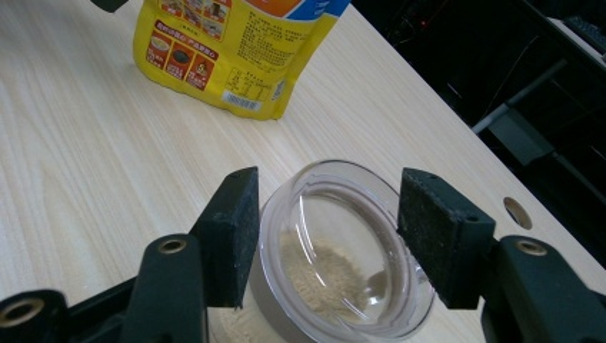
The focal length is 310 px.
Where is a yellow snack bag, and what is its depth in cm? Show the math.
Position in the image: (226, 50)
Endpoints: (135, 60), (308, 60)
Apparent span = 308 - 135 = 173 px
Physical span ≈ 14.5 cm
Distance from the camera = focal length × physical span / apparent span = 310 × 14.5 / 173 = 26.0 cm
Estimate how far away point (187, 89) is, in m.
0.27
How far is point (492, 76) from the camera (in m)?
1.69
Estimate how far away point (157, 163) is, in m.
0.22
